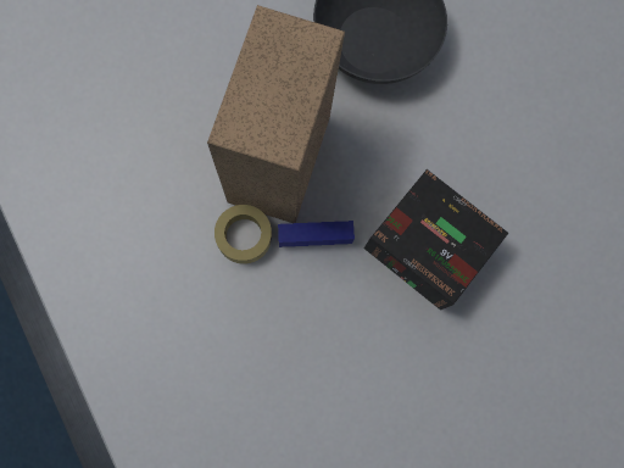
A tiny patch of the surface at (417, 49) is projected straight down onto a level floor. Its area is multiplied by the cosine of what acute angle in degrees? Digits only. 45
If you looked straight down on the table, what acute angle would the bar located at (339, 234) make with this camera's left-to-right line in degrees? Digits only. 3
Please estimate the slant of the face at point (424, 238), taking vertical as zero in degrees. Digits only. 90
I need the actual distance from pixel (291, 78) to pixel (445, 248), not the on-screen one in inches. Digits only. 7.8
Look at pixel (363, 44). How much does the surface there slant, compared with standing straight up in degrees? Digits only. 90
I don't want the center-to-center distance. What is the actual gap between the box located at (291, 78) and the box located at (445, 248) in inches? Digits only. 2.6
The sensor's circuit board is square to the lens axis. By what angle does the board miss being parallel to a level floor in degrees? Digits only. 12
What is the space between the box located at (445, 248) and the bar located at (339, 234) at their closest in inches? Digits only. 0.4
